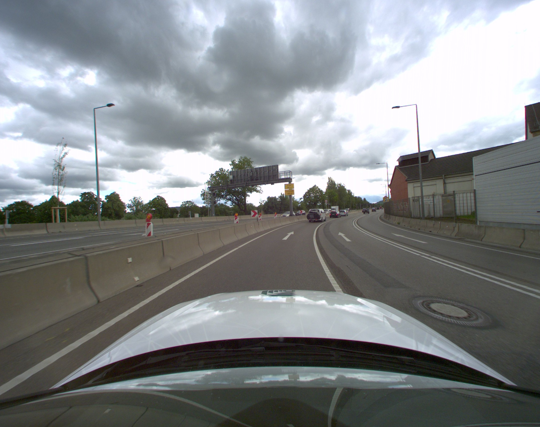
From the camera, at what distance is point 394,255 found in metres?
7.22

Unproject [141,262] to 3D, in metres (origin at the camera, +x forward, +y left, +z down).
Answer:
(4.81, 2.93, 1.09)

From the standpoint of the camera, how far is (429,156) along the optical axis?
1182 inches

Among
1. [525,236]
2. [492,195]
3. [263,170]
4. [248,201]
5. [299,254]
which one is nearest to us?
[299,254]

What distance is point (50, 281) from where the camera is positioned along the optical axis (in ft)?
10.1

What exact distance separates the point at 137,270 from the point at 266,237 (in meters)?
8.60

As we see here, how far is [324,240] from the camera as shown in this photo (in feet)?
36.3

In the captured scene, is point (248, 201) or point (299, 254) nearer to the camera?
point (299, 254)

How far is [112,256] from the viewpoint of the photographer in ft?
13.5

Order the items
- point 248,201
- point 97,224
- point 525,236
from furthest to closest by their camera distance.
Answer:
point 248,201, point 97,224, point 525,236

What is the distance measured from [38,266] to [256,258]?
495 cm

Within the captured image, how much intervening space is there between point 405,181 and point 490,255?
2636 centimetres

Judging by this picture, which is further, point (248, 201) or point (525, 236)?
point (248, 201)

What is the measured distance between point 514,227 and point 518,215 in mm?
1791

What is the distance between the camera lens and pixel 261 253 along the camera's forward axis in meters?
7.85

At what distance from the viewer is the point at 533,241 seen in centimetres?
833

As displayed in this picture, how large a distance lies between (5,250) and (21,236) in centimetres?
709

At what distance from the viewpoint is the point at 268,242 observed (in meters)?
10.8

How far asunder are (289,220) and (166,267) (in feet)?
71.3

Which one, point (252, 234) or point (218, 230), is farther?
point (252, 234)

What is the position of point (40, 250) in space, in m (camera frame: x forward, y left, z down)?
(8.81, 9.43, 1.50)

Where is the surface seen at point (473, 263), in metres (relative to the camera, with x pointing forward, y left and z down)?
(6.05, -6.10, 1.49)

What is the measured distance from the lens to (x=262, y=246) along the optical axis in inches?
374
